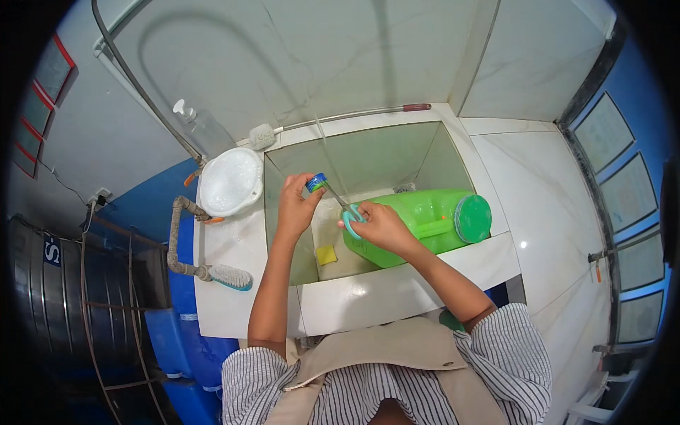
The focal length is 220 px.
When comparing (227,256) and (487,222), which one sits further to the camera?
(227,256)

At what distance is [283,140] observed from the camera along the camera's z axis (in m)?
0.638

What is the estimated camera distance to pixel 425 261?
0.321 meters

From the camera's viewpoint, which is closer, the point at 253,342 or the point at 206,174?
the point at 253,342

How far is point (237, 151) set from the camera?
54.6cm

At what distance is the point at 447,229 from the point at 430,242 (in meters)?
0.074

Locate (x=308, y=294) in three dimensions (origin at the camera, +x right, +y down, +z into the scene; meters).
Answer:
(-0.076, 0.192, 0.489)

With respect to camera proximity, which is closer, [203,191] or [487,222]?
[487,222]

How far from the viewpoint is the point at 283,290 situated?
0.352 m

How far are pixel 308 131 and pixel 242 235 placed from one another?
0.366 metres

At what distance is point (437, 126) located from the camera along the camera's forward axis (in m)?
0.642

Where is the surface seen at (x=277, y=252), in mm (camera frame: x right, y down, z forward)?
(-103, 66, 346)

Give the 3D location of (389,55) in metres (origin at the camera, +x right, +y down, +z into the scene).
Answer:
(0.131, -0.416, 0.462)

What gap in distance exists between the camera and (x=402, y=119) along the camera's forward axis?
0.617 m

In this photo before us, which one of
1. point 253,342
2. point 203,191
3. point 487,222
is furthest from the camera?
point 203,191

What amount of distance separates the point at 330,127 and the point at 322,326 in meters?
0.560

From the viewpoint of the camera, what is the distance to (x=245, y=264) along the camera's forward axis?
52.0cm

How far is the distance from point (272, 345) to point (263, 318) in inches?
2.30

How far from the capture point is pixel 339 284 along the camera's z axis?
0.487m

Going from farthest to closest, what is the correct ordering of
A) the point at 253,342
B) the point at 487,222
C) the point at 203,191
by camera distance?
the point at 203,191
the point at 487,222
the point at 253,342

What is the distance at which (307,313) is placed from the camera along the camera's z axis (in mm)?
473

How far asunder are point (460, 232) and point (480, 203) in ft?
0.300

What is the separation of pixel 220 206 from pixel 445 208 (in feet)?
1.868
